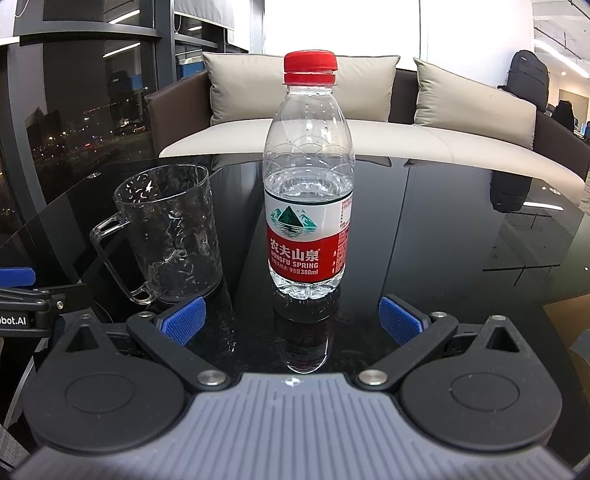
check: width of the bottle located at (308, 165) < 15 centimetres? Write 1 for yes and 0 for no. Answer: 1
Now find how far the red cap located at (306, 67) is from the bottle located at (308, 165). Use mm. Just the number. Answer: 60
